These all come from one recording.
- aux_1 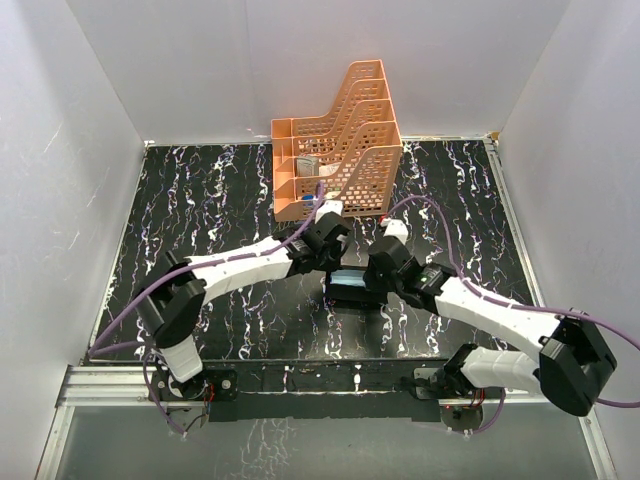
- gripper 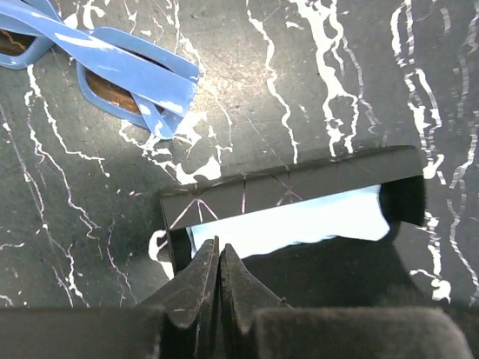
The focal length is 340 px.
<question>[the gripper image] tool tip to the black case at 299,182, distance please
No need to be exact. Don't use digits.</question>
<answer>seven centimetres</answer>
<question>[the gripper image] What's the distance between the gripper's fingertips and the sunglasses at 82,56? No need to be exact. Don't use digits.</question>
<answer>eleven centimetres</answer>
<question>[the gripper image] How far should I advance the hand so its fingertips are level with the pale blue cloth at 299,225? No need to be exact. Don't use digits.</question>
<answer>five centimetres</answer>
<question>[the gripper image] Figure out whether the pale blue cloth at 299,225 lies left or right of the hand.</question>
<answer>right</answer>
